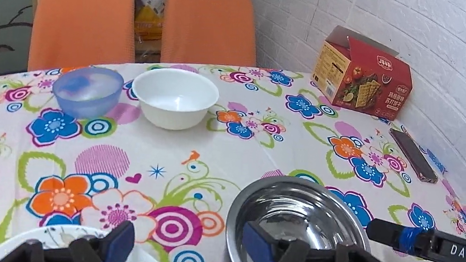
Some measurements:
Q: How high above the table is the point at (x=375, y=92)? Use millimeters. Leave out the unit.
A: 64
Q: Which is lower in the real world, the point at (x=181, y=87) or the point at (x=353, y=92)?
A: point at (x=181, y=87)
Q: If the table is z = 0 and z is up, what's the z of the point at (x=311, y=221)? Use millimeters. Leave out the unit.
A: 21
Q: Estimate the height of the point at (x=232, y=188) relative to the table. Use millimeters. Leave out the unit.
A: 0
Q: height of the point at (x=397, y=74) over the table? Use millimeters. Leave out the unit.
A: 124
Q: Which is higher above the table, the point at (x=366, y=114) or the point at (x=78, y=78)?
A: point at (x=78, y=78)
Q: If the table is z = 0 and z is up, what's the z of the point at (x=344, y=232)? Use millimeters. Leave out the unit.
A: 37
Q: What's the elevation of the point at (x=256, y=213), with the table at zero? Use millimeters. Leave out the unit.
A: 27
